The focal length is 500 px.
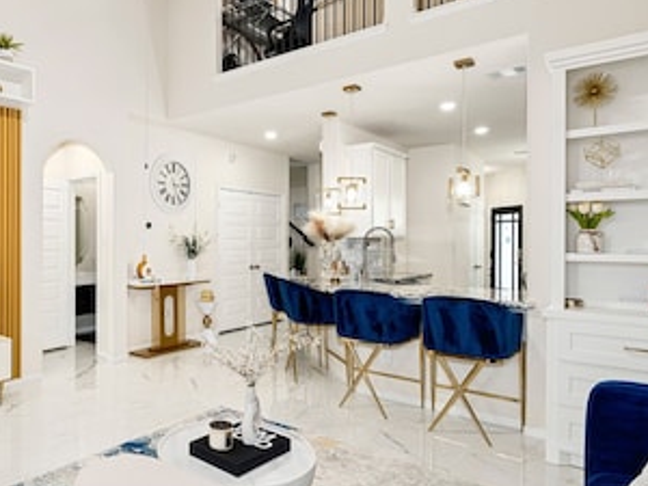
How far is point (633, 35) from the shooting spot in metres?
3.30

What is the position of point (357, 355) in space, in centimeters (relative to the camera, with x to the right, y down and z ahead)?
(19, 92, 436)

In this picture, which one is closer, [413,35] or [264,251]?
[413,35]

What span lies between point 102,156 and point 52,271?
5.29 feet

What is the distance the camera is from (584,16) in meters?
3.60

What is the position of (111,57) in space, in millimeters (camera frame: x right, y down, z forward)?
(-2200, -1923, 4752)

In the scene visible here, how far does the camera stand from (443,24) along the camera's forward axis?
4008 mm

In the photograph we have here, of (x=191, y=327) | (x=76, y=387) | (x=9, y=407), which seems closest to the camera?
(x=9, y=407)

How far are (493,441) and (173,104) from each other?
433 cm

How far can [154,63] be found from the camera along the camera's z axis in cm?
530

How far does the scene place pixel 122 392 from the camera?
12.8 ft

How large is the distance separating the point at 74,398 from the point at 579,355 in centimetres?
340

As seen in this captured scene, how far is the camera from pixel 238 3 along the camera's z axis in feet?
18.0

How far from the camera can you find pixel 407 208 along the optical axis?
7446 mm

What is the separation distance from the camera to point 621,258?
339 centimetres

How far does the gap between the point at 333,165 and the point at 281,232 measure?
7.67 feet

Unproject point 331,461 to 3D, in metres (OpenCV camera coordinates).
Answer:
(-0.01, 1.25, 2.99)

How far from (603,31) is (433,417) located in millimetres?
2664

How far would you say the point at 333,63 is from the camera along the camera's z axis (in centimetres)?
443

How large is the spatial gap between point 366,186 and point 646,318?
2.87m

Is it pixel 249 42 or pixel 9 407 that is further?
pixel 249 42

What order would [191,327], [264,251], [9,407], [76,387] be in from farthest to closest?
[264,251]
[191,327]
[76,387]
[9,407]

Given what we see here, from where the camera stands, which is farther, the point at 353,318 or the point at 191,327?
the point at 191,327
